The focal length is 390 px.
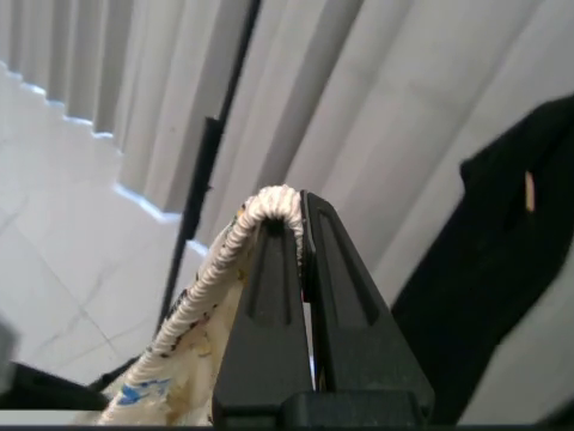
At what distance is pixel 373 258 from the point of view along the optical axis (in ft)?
4.00

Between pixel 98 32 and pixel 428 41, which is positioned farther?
pixel 98 32

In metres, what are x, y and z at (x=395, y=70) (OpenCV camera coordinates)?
(0.281, -0.379, 1.023)

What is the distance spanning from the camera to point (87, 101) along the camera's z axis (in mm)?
1873

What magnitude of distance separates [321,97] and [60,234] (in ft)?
3.22

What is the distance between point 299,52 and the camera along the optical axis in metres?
1.12

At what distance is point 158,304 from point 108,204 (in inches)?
20.50

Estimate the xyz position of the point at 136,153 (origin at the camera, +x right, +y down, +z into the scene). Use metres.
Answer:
(-0.626, -0.256, 1.570)

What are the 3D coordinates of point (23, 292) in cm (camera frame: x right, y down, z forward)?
(-75.8, 22.2, 105.6)

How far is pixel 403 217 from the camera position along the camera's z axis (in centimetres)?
113.0

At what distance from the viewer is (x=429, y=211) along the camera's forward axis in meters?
1.08

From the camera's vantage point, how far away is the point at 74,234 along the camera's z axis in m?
1.30

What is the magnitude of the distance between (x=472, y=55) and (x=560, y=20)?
16.5 cm

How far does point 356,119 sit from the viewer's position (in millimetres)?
1130

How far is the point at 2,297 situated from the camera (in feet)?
3.34

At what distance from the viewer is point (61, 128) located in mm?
1758

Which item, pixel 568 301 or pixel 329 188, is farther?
pixel 329 188

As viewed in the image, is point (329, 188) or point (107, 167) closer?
point (329, 188)

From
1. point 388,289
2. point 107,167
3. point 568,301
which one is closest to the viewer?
point 568,301

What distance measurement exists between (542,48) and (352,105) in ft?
1.50

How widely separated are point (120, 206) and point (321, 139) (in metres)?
0.84

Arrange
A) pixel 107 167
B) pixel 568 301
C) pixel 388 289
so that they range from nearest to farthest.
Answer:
pixel 568 301
pixel 388 289
pixel 107 167

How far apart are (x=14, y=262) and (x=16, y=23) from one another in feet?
4.91
